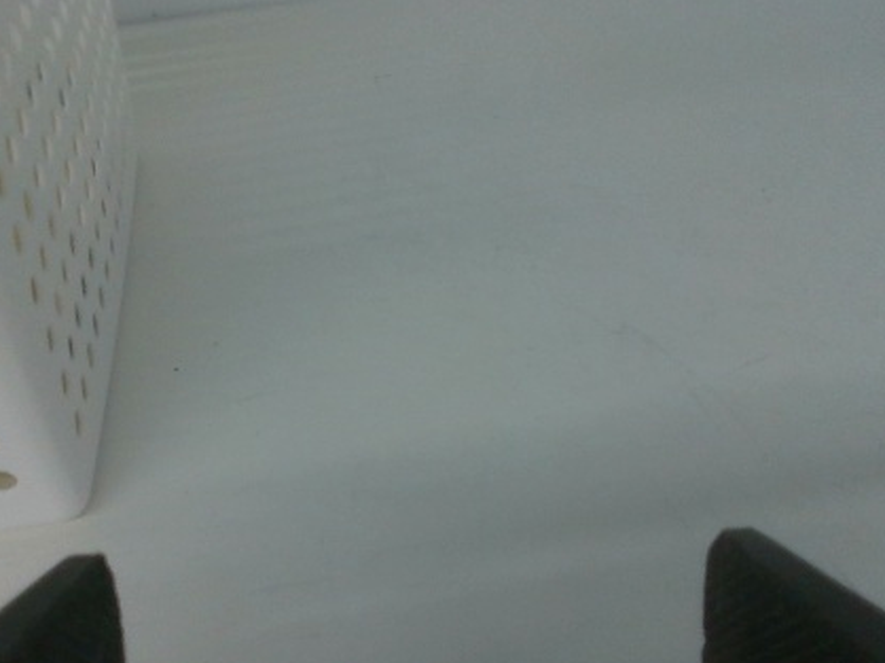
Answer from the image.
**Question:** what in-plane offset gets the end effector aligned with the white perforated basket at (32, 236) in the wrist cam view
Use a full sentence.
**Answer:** To center the white perforated basket at (32, 236) on the tool axis, the gripper moves 3.9 inches to the left and 0.3 inches up.

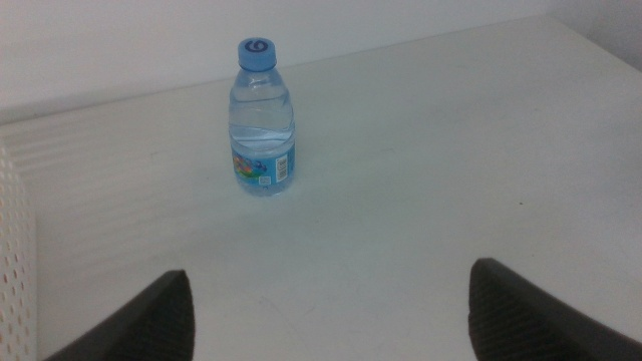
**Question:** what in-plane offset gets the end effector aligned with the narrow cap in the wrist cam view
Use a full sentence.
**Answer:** To center the narrow cap on the tool axis, the gripper moves 2.3 inches to the left and 1.3 inches up.

